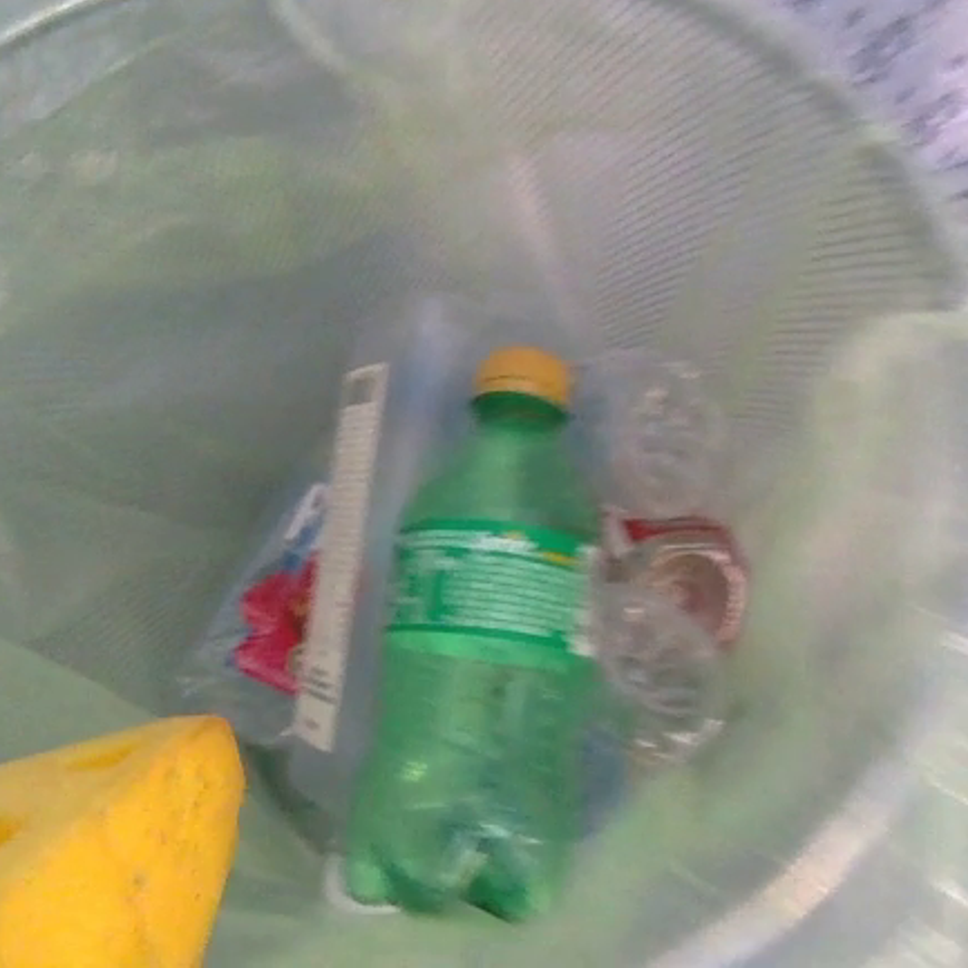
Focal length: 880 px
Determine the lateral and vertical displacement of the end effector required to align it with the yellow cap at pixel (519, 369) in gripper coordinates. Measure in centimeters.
It's 3.2 centimeters to the left and 3.2 centimeters down in the gripper's frame.
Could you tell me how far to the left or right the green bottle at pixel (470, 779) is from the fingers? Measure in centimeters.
Something like 3.7 centimeters to the left.
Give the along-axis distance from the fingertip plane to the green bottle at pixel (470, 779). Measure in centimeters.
It's 9.2 centimeters.
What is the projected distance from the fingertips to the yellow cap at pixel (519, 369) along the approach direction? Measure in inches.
Approximately 7.7 inches.
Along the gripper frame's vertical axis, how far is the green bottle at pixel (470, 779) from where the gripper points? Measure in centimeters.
It's 10.2 centimeters down.
